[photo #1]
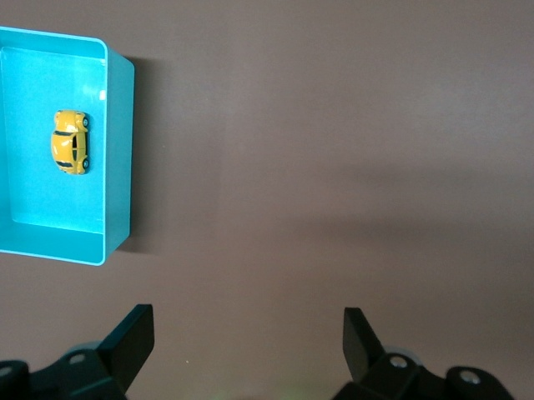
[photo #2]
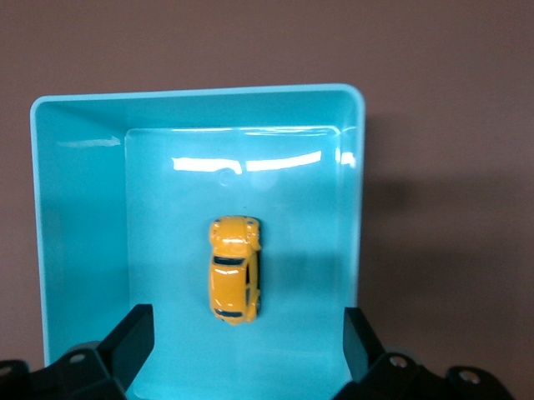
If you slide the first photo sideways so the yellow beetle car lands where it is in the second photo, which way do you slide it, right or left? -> right
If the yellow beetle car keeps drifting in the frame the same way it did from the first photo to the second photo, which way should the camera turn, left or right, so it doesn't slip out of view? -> right
